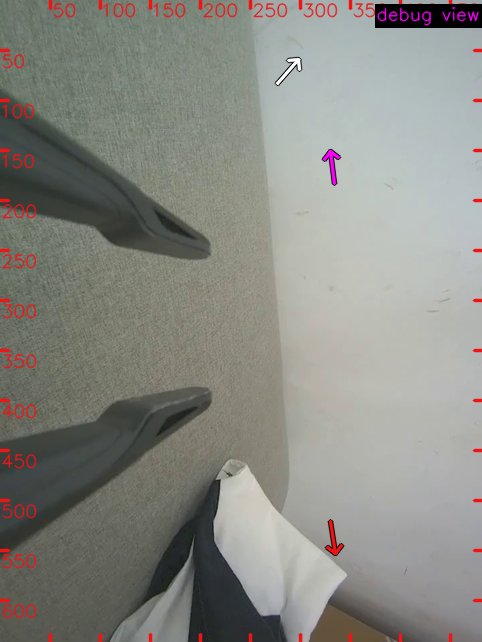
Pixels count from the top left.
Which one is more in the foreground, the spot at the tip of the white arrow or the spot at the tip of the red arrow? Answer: The spot at the tip of the white arrow.
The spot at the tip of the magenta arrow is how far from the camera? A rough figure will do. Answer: Approximately 19 inches.
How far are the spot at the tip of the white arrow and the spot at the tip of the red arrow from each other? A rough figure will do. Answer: Approximately 42 inches.
